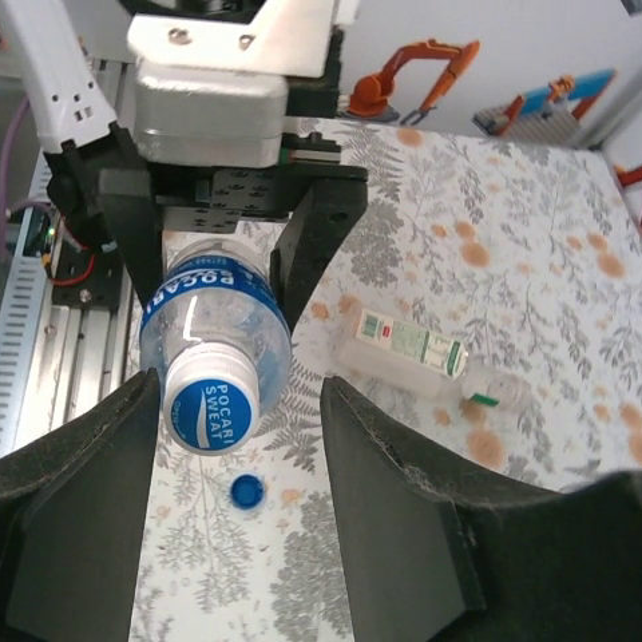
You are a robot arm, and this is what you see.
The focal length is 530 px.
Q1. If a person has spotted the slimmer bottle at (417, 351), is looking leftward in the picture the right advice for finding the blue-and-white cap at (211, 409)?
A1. yes

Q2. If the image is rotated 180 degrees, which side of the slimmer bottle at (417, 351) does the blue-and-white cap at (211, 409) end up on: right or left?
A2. right

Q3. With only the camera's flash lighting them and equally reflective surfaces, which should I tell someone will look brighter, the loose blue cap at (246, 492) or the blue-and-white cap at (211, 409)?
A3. the blue-and-white cap

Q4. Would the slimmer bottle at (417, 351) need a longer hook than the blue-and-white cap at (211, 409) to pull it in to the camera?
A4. yes

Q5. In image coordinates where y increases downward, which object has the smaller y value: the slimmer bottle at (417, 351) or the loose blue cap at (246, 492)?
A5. the slimmer bottle

